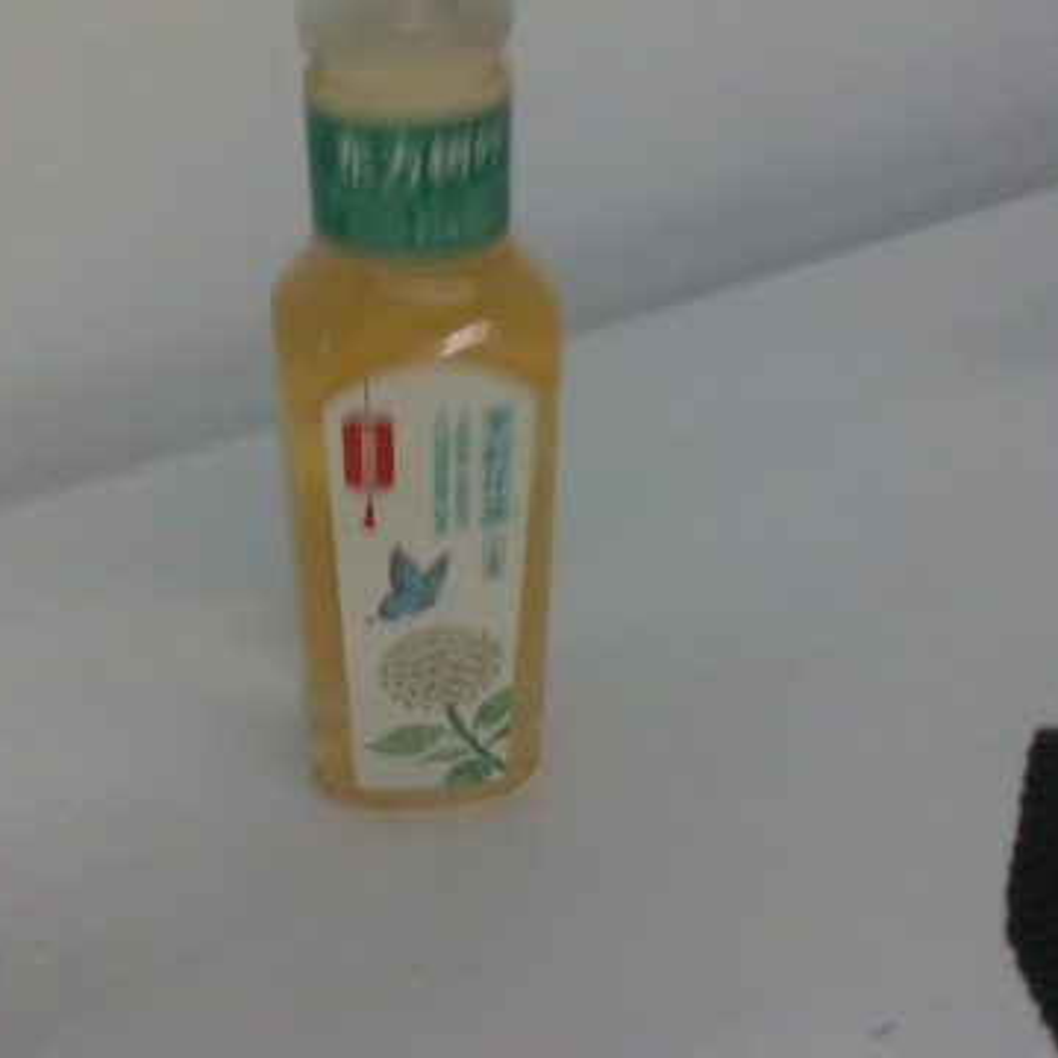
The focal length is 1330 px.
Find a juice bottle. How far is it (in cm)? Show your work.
Pixel: (409, 439)
Endpoints: (283, 404), (556, 404)
Size in the image = 556 - 283 = 273 px
Physical size ≈ 5.7 cm
Distance = focal length · physical size / size in the image = 1330 · 5.7 / 273 = 27.8 cm
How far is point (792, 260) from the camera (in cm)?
65.3
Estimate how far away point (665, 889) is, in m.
0.322
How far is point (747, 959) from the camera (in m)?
0.305
